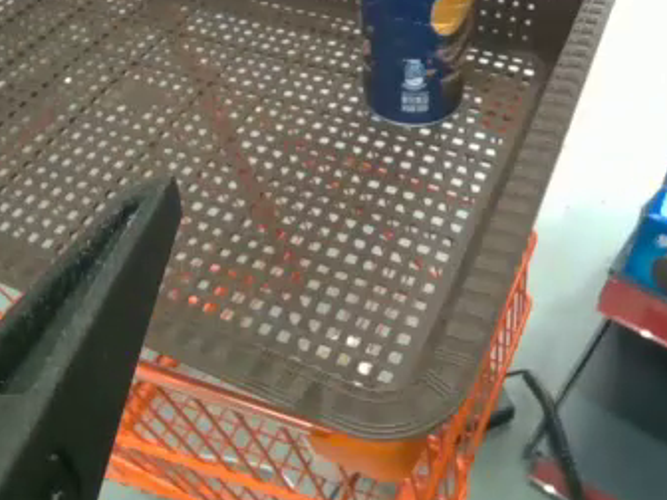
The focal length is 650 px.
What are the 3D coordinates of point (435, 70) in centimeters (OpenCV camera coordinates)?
(6.0, -10.4, 37.2)

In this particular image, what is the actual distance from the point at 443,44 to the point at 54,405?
0.323 m

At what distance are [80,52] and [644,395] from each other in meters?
0.946

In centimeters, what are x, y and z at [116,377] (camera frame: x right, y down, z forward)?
(-3.3, 2.0, 10.2)

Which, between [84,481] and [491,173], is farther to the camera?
[491,173]

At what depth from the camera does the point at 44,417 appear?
8.0 centimetres

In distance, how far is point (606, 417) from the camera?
3.287ft

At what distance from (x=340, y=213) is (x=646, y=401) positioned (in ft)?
2.793

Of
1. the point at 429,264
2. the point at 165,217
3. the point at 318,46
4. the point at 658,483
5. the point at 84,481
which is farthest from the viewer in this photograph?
the point at 658,483

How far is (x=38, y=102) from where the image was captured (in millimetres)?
454

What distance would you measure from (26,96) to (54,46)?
58 mm

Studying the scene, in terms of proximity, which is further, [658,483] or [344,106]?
[658,483]

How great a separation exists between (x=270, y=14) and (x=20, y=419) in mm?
466

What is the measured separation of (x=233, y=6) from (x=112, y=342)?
1.511 feet

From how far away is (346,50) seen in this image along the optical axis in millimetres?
464

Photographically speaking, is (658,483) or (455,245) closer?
(455,245)

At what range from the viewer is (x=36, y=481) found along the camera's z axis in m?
0.079

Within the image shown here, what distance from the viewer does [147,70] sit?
1.532ft

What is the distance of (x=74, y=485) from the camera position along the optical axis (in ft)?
0.287

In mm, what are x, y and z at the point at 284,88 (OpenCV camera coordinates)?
(-32, -110, 442)

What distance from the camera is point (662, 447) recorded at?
962 mm

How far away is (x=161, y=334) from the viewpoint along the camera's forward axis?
28.1 cm

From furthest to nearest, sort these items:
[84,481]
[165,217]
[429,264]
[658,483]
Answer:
[658,483] > [429,264] > [165,217] > [84,481]
